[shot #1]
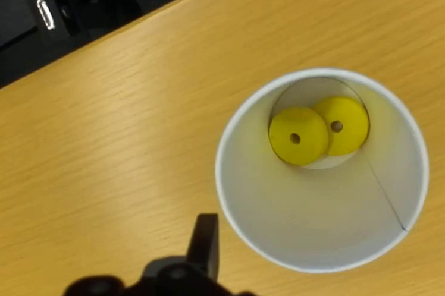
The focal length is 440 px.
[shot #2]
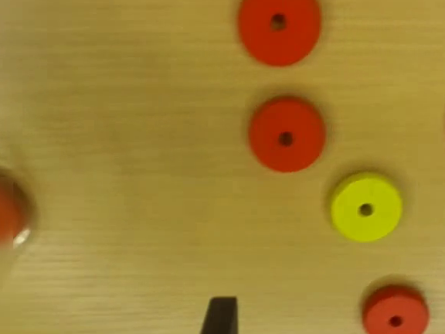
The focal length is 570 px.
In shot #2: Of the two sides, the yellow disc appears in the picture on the right.
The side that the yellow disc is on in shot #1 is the right.
